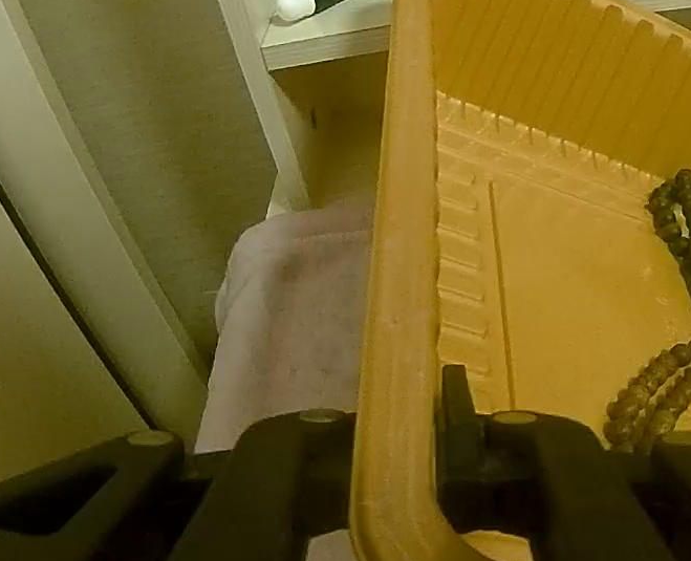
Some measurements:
- I need to know if the spot at pixel (138, 272) is closer than 16 in to the camera.
= no
- I need to know if the spot at pixel (368, 81) is closer than 9 in to the camera.
= no
- I need to know if the spot at pixel (476, 205) is closer than 20 in to the camera.
= yes
- I need to know if the spot at pixel (87, 325) is closer than 9.8 in to the camera.
= no
- I need to know if the spot at pixel (344, 364) is closer than 5.9 in to the camera.
= no
- I need to know if the spot at pixel (15, 344) is closer than 8 in to the camera.
= no
